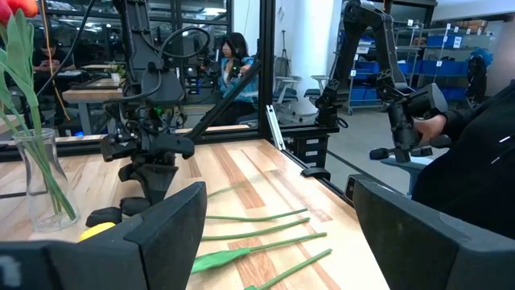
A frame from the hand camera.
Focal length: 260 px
**For the leaf seen at <213, 260>, give the up-or-down offset from the gripper's boresight in the wrist image.**
That's 7.9 inches down, gripper frame.

**Would the leaf seen at <213, 260> remain out ahead of the end effector after it moves 10 inches forward?**
no

